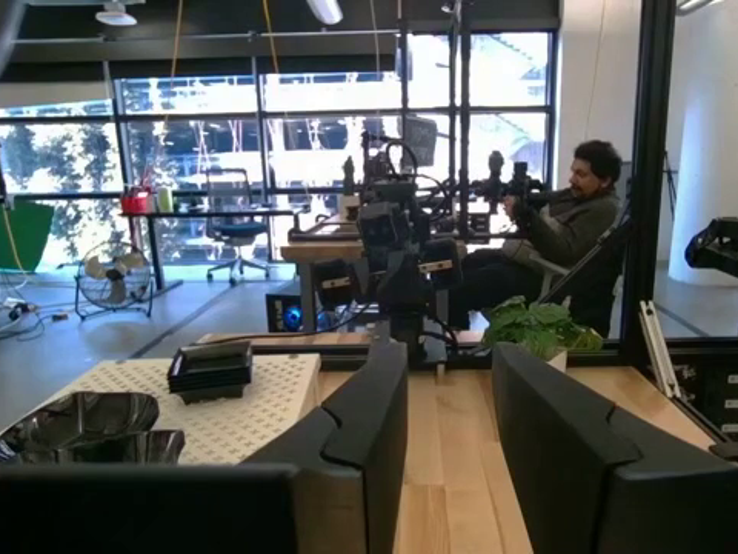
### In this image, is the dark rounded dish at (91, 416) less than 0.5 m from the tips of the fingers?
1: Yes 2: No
1

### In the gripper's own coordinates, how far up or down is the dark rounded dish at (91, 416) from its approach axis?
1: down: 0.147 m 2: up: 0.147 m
1

